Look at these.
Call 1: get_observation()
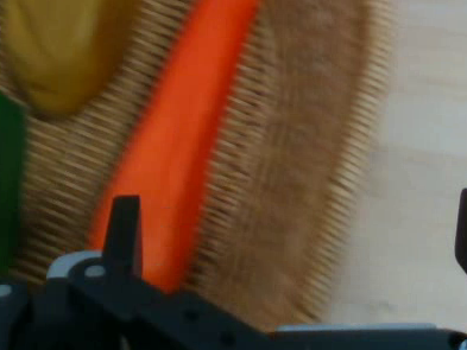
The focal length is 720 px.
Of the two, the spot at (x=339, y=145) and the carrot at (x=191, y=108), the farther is the carrot at (x=191, y=108).
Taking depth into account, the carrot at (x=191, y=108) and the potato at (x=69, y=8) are 7 cm apart.
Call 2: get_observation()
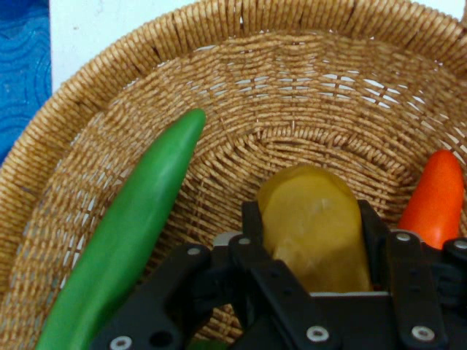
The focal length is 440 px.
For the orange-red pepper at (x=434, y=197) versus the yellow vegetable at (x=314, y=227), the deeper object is the orange-red pepper.
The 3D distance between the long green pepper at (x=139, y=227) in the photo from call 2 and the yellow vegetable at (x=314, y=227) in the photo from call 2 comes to 9 cm.
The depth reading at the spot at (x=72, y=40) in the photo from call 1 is 29 cm.
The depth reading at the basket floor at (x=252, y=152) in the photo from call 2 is 25 cm.
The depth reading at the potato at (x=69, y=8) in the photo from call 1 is 29 cm.
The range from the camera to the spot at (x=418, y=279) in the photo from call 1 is 32 cm.
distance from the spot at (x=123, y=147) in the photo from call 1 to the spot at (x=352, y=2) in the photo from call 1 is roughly 13 cm
